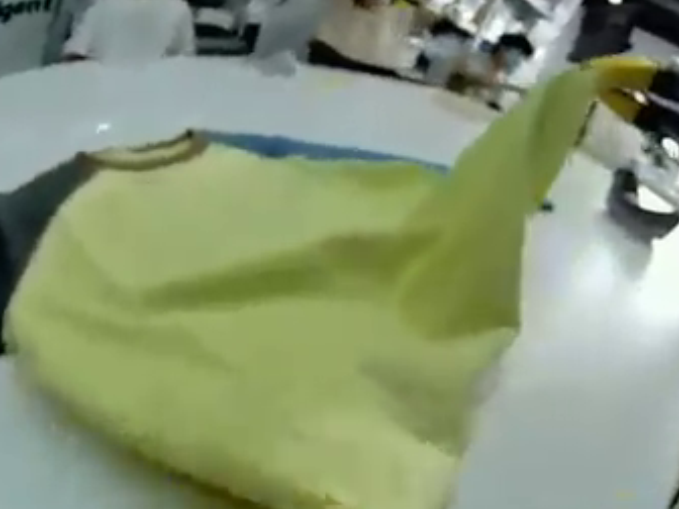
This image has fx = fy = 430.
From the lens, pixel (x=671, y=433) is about 20 cm away.
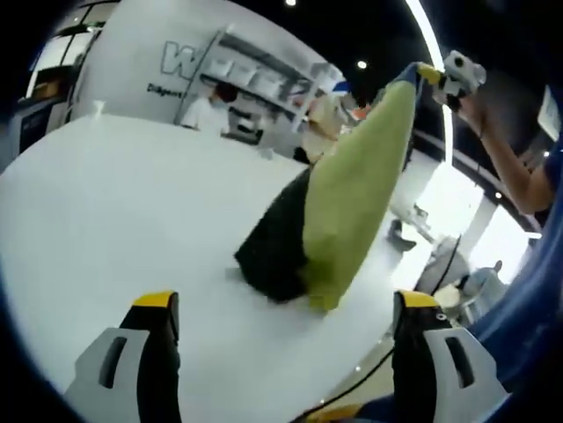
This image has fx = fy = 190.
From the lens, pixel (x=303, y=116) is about 251 cm away.
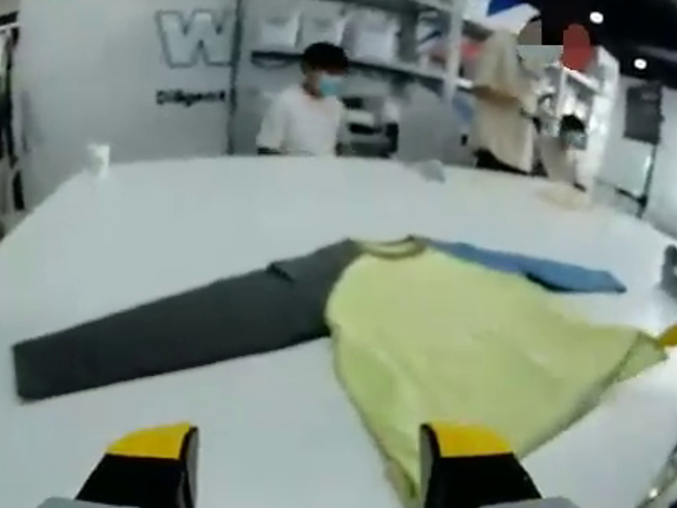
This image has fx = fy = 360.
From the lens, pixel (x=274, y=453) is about 22 cm away.
